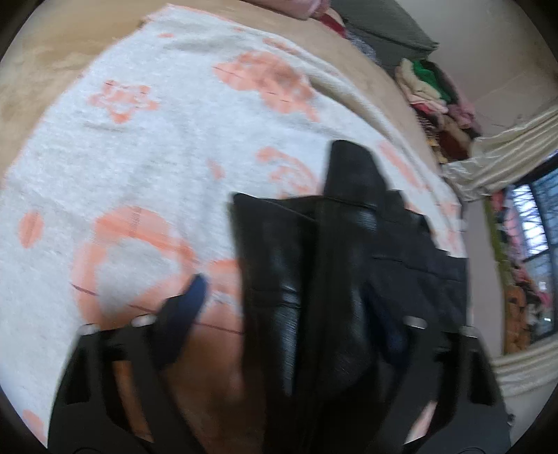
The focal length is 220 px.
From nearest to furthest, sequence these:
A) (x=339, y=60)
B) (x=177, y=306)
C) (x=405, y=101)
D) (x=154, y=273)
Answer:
(x=177, y=306), (x=154, y=273), (x=339, y=60), (x=405, y=101)

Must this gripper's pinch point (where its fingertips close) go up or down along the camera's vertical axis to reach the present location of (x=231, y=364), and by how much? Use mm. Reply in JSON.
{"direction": "down", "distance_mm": 51}

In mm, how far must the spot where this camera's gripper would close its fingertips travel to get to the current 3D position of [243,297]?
25

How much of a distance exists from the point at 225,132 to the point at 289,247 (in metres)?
0.115

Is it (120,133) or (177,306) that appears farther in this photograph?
(120,133)

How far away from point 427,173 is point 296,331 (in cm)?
69.0

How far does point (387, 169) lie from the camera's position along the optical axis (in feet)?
1.105

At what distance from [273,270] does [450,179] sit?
193.1 centimetres

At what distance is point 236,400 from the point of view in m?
0.098

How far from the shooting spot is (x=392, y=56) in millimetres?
1181

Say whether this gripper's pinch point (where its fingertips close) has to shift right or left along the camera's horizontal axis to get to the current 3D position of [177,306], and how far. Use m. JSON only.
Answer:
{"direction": "left", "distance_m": 0.043}

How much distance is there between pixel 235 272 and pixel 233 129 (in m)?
0.121

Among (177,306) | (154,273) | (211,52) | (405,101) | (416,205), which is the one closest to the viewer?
(177,306)

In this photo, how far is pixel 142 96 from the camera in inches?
5.18

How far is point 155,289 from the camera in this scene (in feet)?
0.330

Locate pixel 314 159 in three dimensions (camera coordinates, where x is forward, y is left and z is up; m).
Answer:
(0.220, -0.038, 0.068)

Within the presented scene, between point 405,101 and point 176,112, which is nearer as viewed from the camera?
point 176,112

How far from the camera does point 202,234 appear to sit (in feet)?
0.413

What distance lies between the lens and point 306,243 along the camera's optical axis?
0.384ft

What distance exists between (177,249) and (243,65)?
22.2cm

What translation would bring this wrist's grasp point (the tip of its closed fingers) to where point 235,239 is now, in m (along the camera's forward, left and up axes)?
(0.007, 0.027, 0.024)

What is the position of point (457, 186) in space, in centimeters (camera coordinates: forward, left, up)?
(133.3, -153.1, 30.8)

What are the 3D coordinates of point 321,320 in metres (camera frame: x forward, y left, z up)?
(0.091, -0.020, -0.045)

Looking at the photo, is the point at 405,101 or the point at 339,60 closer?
the point at 339,60

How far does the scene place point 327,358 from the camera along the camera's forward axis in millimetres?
78

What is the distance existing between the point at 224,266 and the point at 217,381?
0.242 feet

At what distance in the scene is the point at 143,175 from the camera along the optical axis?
0.378 ft
